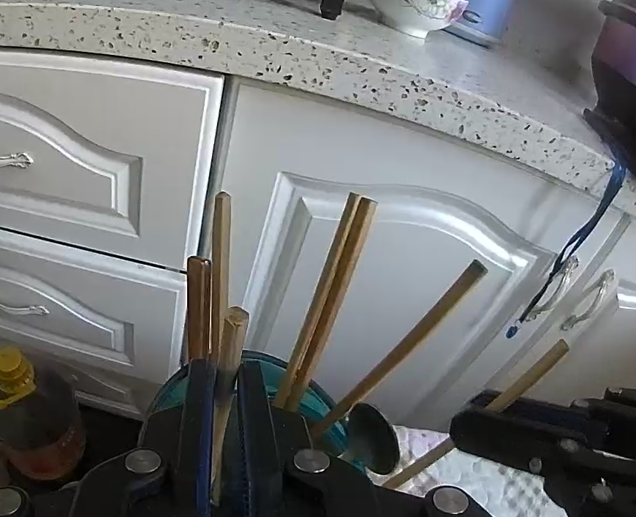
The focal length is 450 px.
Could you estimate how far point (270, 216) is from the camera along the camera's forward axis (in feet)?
1.443

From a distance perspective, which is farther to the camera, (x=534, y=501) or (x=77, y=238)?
(x=77, y=238)

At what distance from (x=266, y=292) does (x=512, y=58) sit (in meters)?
0.532

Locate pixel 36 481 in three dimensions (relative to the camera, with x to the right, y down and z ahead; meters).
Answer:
(-0.469, 0.394, 0.599)

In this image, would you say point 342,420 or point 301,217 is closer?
point 342,420

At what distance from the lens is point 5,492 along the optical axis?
56mm

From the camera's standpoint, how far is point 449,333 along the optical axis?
55.0cm

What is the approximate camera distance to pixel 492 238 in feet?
1.493

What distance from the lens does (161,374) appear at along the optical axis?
0.567 m

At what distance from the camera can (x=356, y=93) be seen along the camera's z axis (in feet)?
1.096

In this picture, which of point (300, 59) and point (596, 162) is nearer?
point (300, 59)

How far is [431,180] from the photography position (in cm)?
40.8

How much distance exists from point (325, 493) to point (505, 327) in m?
0.532

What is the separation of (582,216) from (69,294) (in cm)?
58.5

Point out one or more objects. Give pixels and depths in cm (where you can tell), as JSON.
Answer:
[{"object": "oil bottle", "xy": [31, 412], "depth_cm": 50.4}, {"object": "teal round utensil holder", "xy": [305, 401]}, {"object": "dark spoon", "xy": [371, 438], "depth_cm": 21.4}, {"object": "speckled counter", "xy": [156, 17], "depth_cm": 28.9}]

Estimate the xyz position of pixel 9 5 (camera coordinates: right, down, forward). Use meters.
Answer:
(-0.240, -0.216, 0.264)

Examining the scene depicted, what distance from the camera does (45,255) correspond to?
1.421 ft

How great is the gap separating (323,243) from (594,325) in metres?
0.411
